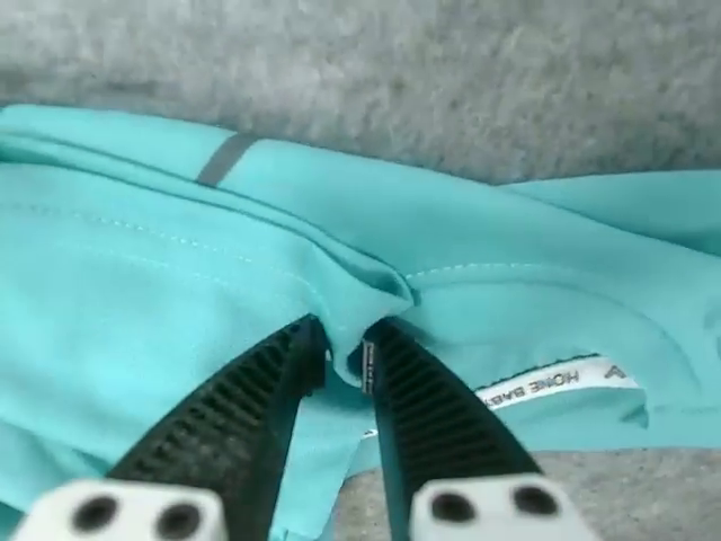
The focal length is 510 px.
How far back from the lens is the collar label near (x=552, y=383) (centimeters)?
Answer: The camera is 13.3 cm from the collar label near (x=552, y=383).
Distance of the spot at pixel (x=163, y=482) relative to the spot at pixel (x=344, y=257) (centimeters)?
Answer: About 5.6 cm, straight-line.
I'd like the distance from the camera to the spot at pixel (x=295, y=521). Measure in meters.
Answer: 0.142 m or so.
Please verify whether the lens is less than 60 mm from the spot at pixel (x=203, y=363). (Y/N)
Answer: N
